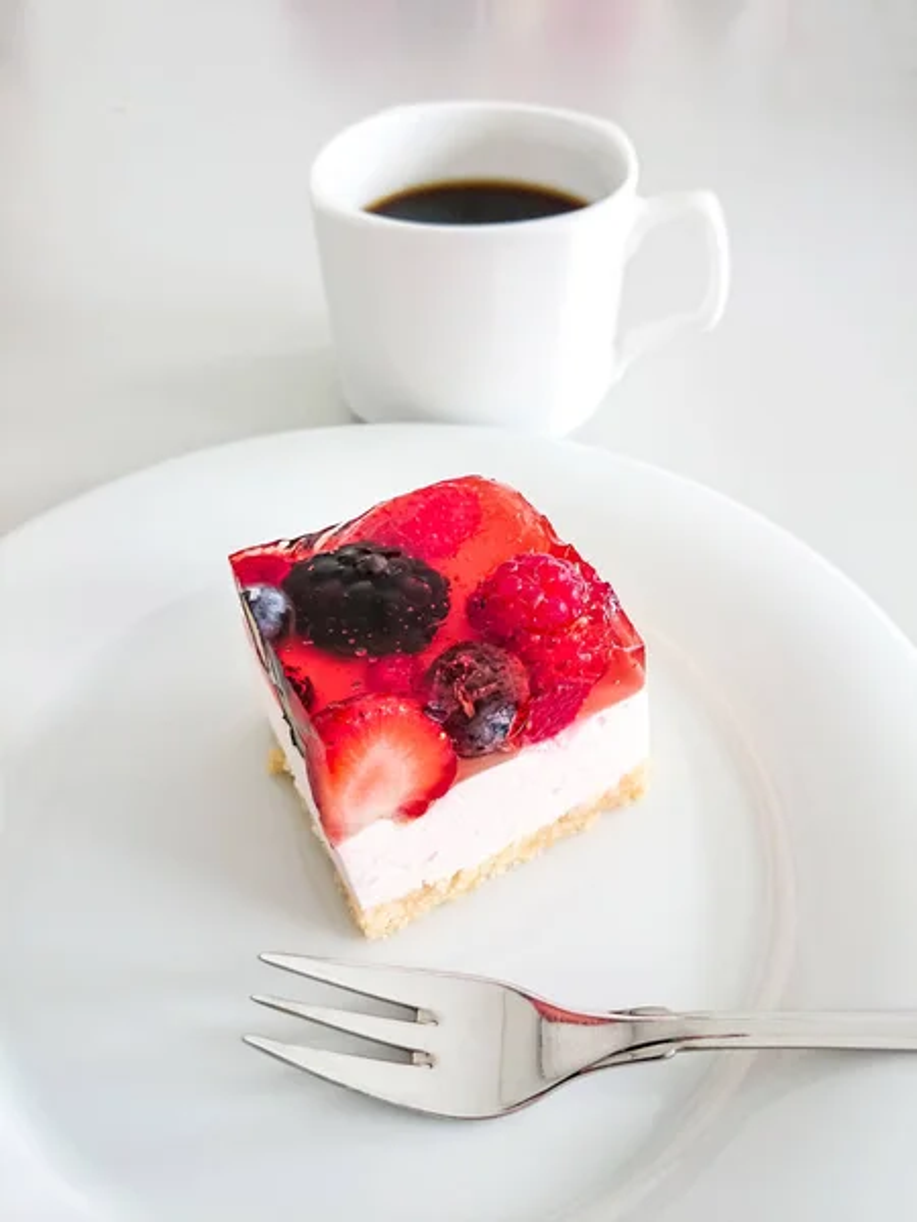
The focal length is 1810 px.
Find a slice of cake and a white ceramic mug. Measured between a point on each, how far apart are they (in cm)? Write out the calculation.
Slice of cake: pixel (443, 689), depth ≈ 29.0 cm
White ceramic mug: pixel (492, 278), depth ≈ 34.6 cm
Offset in the image plane ≈ 7.7 cm
Depth offset = 34.6 − 29.0 = 5.6 cm
Straight-line distance = √(offset in the image plane² + depth offset²) = √(7.7² + 5.6²) = 9.5 cm
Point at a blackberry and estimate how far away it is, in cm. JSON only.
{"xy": [367, 601], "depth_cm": 29.7}
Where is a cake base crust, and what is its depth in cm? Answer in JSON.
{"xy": [486, 870], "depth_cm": 31.5}
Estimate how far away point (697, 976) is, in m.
0.293
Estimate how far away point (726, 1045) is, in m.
0.271
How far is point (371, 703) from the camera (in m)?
0.288
